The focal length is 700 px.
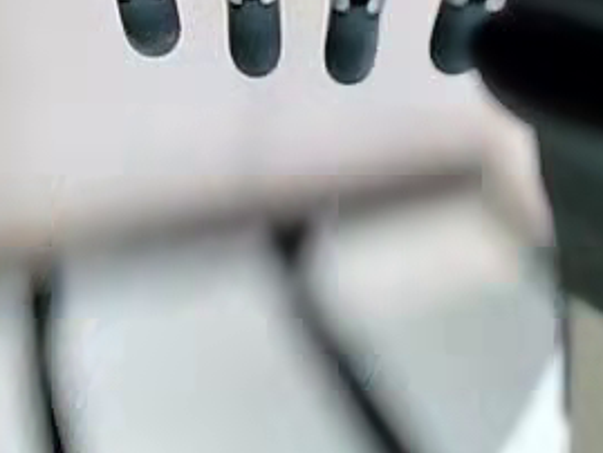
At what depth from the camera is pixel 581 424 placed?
11.0 centimetres

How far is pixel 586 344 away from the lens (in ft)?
0.320

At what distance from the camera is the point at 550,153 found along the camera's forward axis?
80mm

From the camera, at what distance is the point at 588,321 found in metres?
0.095

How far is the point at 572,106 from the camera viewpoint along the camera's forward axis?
0.070 m

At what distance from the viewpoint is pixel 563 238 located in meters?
0.089

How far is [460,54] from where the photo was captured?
0.534ft

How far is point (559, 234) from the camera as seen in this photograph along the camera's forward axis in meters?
0.091
